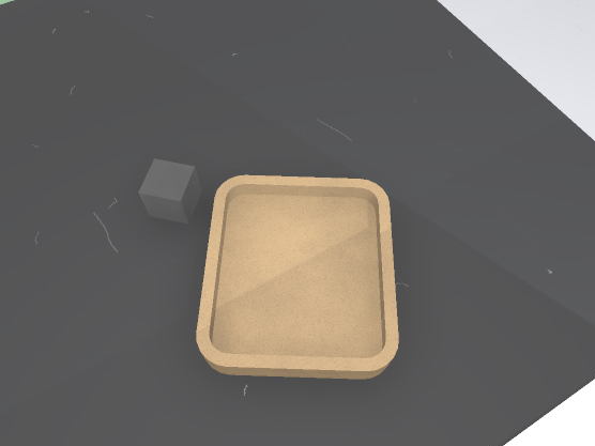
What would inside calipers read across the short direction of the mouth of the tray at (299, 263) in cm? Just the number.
11.2
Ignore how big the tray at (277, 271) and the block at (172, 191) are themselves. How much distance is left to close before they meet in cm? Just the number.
1.9
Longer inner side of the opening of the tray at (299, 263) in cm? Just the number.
12.8
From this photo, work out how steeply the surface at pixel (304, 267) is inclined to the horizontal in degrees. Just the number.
0
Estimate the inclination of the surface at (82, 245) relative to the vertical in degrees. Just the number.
90
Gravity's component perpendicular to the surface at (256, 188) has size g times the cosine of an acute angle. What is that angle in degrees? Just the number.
86
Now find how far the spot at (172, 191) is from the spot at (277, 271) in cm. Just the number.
9.4
